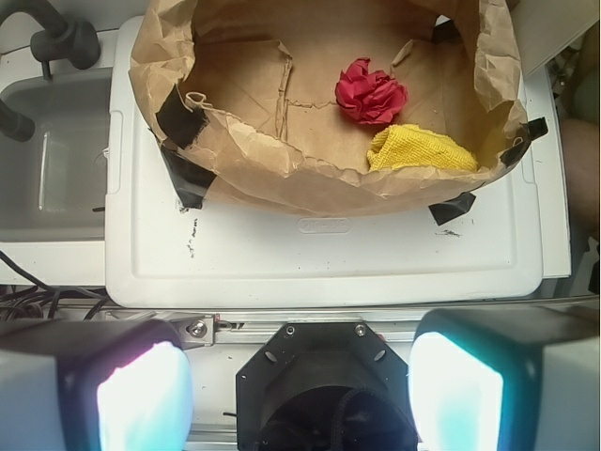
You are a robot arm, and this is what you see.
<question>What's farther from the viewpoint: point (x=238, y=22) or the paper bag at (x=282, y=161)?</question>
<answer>point (x=238, y=22)</answer>
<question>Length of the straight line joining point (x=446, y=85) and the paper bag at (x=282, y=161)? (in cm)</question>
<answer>~22.2 cm</answer>
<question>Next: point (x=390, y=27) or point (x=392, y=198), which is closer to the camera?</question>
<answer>point (x=392, y=198)</answer>
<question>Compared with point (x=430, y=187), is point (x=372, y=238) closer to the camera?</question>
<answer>nope</answer>
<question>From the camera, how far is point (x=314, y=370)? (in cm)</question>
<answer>~21.8 cm</answer>
